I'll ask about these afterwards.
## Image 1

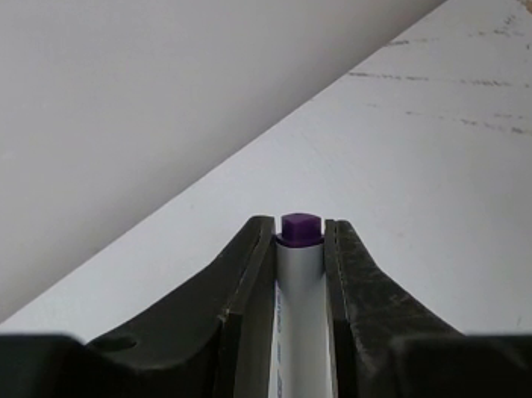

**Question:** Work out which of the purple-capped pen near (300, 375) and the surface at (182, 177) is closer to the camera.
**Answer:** the purple-capped pen near (300, 375)

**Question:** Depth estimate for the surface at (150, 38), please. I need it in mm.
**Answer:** approx. 349 millimetres

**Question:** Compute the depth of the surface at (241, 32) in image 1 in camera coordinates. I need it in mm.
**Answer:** approx. 370 millimetres

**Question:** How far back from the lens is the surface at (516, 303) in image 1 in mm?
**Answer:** approx. 281 millimetres

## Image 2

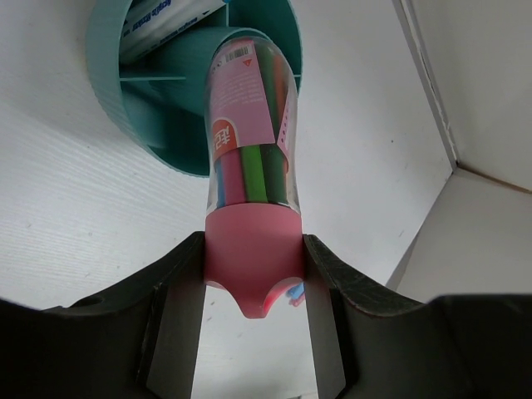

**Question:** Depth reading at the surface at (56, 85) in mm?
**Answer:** approx. 241 millimetres

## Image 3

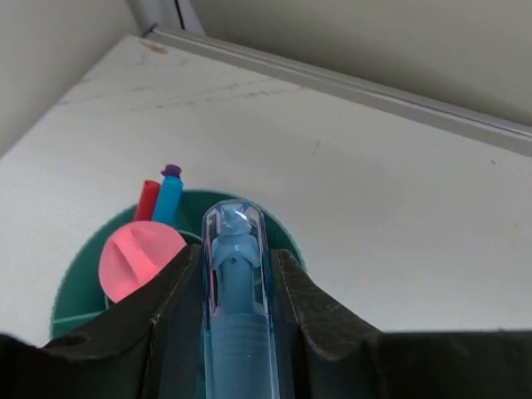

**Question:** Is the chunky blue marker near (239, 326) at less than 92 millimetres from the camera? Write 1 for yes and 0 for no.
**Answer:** 0

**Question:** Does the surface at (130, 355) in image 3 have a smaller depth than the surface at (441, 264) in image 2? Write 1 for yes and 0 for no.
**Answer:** 1

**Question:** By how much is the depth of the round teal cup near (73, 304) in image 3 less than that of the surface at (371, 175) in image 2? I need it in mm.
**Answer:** 342 millimetres

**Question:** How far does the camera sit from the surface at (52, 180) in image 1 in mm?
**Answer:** approx. 380 millimetres

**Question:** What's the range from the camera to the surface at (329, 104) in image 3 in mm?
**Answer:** approx. 436 millimetres

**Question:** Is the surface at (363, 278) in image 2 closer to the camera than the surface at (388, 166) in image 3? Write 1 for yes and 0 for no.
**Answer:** 1

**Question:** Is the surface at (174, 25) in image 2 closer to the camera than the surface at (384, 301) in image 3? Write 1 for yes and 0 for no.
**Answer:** 1

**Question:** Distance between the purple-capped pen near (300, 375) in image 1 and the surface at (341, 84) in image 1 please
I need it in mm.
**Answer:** approx. 281 millimetres

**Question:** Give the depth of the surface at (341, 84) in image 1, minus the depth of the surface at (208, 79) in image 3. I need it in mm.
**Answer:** -77 millimetres

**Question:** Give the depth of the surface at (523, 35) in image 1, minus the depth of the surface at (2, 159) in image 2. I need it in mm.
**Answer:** 123 millimetres

